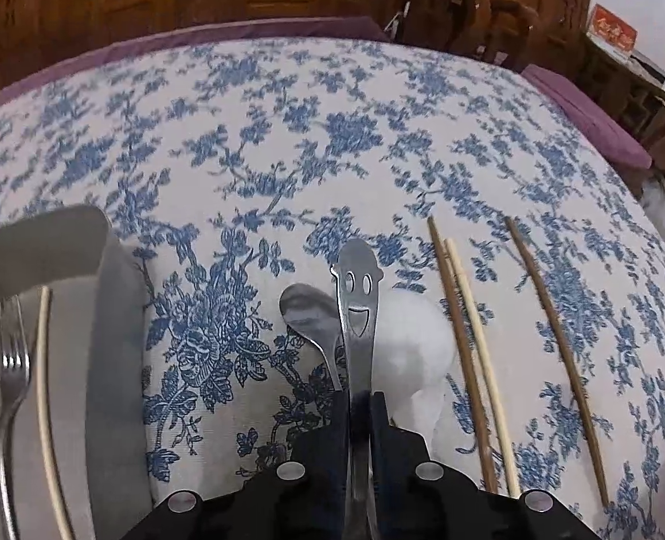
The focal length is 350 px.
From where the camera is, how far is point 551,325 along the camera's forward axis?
0.187m

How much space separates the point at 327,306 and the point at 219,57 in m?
0.377

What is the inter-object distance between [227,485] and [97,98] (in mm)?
417

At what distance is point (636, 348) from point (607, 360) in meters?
0.043

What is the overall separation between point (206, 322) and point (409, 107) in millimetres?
280

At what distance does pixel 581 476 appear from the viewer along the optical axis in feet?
0.431

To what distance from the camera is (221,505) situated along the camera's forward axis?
0.066 m

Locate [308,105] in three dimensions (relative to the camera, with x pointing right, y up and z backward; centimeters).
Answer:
(-2.4, 15.1, -29.9)

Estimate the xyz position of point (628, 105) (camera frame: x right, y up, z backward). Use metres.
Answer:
(0.989, 0.625, -0.799)

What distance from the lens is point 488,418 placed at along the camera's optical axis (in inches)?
5.93

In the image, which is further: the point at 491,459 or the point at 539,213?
the point at 539,213

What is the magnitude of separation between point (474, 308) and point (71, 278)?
23.3 cm

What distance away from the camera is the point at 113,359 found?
116 mm

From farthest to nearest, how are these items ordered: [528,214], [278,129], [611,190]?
[611,190], [278,129], [528,214]

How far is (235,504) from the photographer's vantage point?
0.063 metres

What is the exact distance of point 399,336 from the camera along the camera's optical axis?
0.485 feet

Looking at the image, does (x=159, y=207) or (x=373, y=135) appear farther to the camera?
(x=373, y=135)

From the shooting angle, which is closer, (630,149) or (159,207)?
(159,207)

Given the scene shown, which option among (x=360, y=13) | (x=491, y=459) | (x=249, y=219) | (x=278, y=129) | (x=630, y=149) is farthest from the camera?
(x=360, y=13)

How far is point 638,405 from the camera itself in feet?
0.521

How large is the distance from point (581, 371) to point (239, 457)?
19.9 cm

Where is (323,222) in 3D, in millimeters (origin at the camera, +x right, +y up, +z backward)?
(-5, 29, -212)

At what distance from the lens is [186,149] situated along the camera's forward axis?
24.6 centimetres
